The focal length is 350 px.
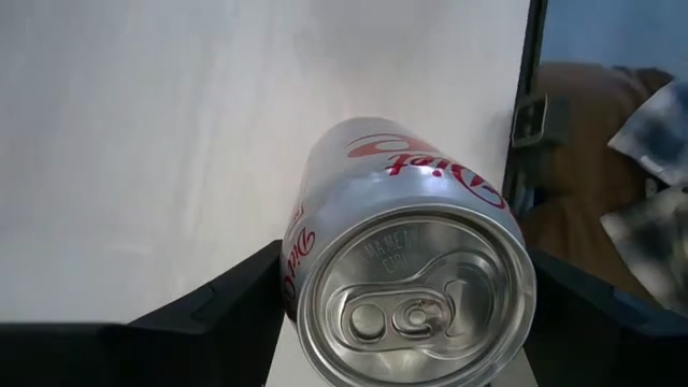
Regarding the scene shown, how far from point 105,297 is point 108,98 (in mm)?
183

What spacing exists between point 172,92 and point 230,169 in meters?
0.091

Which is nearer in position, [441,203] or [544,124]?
[441,203]

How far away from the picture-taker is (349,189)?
0.087 m

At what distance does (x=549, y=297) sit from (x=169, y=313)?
0.246 feet

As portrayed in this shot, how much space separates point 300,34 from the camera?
0.347m

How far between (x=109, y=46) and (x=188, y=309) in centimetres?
36.2

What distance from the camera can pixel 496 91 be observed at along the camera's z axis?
0.368 m

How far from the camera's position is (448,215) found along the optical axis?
0.263 ft

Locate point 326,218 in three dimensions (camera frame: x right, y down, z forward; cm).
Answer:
(-0.5, 0.5, 8.5)

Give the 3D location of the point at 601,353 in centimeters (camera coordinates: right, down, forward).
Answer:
(4.3, 2.6, 5.8)

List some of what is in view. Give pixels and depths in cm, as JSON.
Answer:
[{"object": "silver Diet Coke can", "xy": [414, 268], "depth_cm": 8.5}]

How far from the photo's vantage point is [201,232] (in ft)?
1.066

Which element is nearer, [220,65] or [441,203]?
[441,203]

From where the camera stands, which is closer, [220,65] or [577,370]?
[577,370]

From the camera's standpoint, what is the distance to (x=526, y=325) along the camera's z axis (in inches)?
3.18

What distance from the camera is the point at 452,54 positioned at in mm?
364

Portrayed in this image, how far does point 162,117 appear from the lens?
326 millimetres
